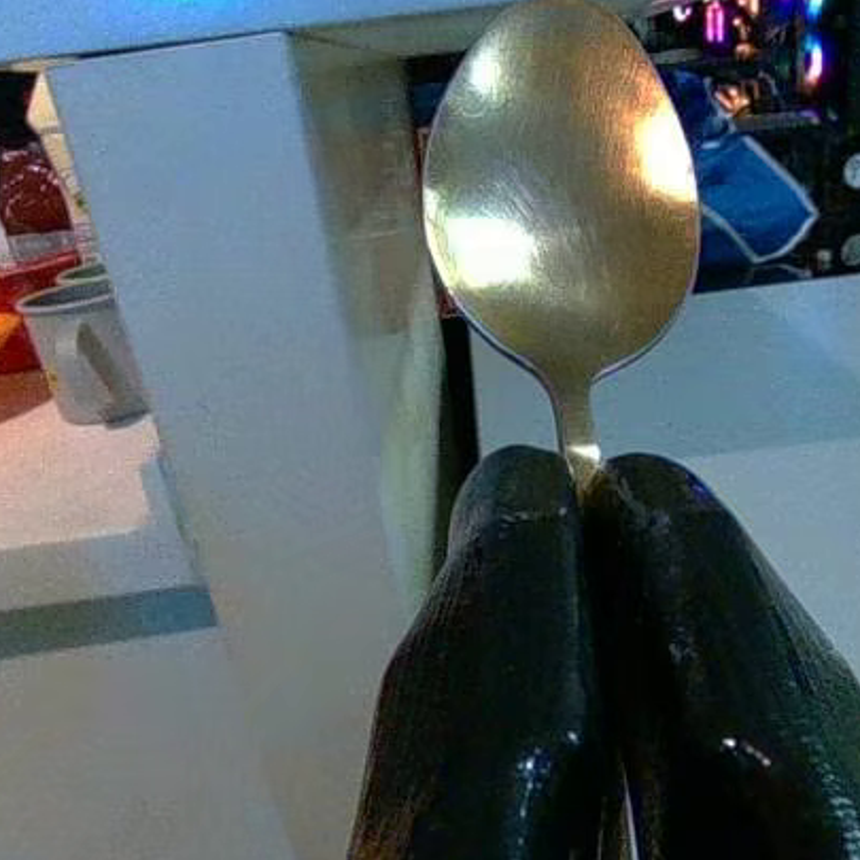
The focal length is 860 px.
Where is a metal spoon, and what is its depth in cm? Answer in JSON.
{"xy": [561, 190], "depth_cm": 12.0}
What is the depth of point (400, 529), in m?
0.40
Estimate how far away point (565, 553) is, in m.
0.07
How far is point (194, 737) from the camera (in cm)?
44.0
